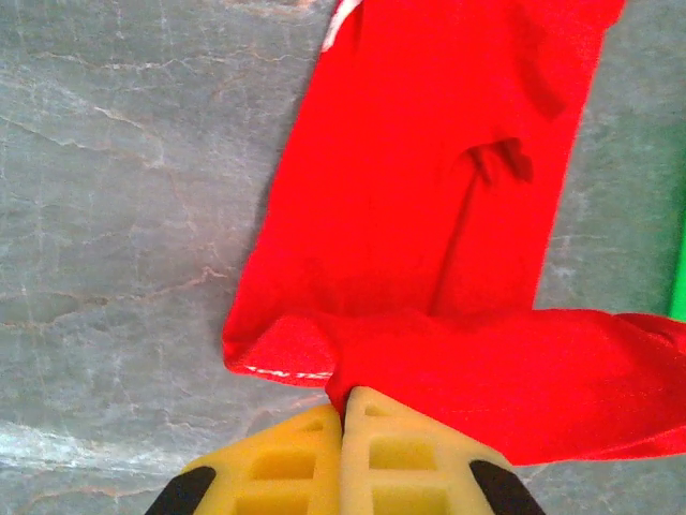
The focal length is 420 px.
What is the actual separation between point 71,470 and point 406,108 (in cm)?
29.1

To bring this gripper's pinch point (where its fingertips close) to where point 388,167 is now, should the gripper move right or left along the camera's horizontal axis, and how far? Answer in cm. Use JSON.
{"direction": "right", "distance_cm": 3.3}

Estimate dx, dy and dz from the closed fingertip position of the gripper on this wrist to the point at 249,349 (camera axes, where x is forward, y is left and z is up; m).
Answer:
(0.146, 0.052, -0.017)

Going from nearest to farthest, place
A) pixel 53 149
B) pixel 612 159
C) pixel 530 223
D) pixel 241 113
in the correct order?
1. pixel 53 149
2. pixel 241 113
3. pixel 530 223
4. pixel 612 159

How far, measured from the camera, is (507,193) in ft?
1.07

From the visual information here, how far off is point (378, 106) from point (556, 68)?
0.16m

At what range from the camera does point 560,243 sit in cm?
37.8

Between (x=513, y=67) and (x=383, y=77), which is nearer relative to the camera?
(x=383, y=77)

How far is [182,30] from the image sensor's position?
0.771 feet

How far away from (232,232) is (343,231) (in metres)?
0.07

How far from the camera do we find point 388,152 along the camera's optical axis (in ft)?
0.92

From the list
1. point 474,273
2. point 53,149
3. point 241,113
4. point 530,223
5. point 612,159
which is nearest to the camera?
point 53,149

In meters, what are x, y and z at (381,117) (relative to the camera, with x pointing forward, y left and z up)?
(0.278, -0.029, 0.093)

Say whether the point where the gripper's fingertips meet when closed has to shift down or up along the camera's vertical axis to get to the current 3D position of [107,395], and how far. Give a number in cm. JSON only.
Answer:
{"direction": "down", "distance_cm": 3.9}

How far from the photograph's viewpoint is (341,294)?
272mm

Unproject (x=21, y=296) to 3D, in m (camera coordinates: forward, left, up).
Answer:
(0.208, 0.158, -0.019)

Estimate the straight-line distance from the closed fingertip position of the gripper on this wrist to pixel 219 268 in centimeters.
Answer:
17.4

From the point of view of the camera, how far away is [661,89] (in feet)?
1.43

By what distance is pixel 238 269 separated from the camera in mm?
254

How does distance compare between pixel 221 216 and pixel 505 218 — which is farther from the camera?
pixel 505 218

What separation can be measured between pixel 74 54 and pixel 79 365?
161 mm

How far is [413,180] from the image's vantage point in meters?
0.29

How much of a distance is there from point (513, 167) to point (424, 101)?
0.309ft

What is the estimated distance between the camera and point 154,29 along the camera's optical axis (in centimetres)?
22.9

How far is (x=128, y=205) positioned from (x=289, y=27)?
14.7 centimetres

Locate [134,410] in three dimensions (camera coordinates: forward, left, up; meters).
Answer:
(0.233, 0.113, -0.084)

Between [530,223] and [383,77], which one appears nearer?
[383,77]
